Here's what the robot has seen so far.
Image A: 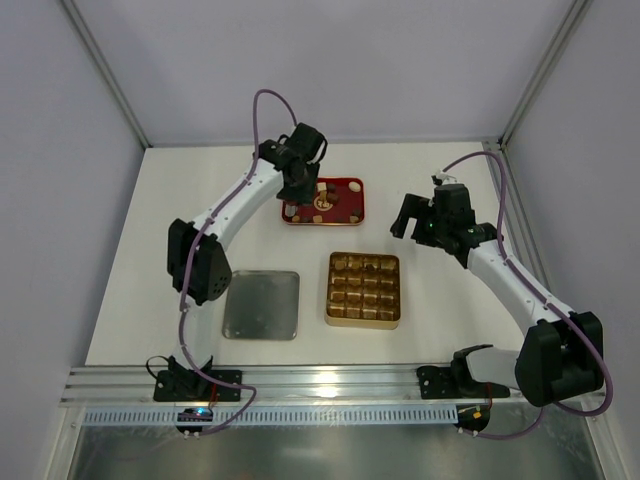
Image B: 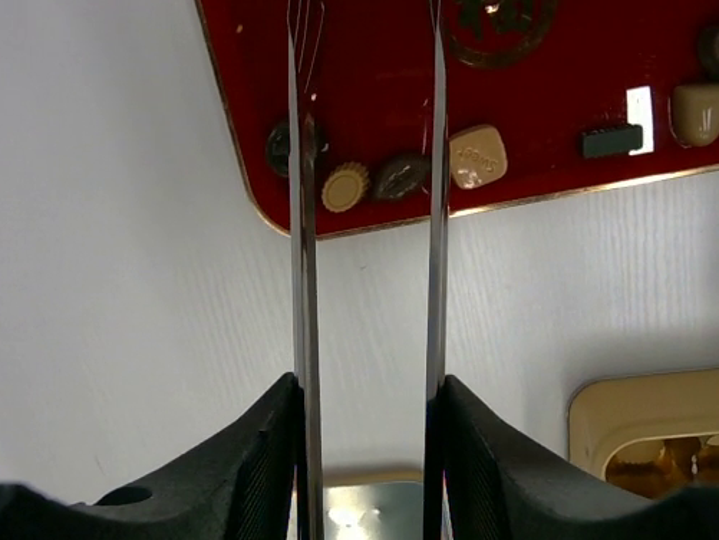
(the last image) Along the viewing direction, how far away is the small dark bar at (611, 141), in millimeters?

246 mm

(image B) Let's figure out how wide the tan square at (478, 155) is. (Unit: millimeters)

25 mm

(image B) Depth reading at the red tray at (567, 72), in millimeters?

246 mm

